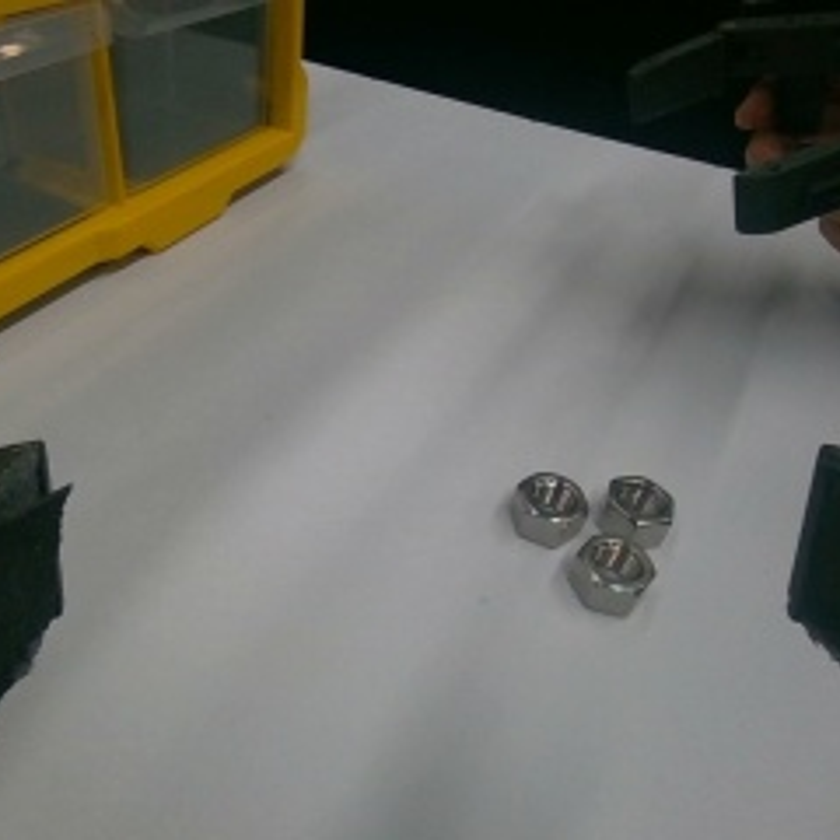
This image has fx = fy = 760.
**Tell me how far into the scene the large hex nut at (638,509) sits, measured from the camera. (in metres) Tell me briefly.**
Measured from the camera, the large hex nut at (638,509) is 0.242 m away.

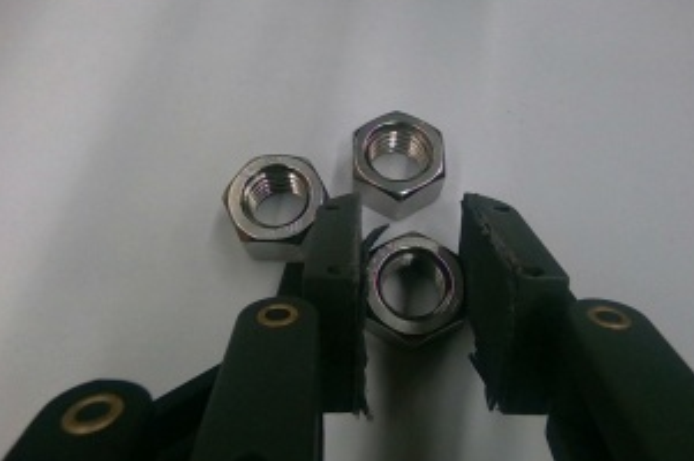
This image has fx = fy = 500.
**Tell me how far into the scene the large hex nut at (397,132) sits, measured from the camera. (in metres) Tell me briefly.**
Measured from the camera, the large hex nut at (397,132) is 0.117 m away.

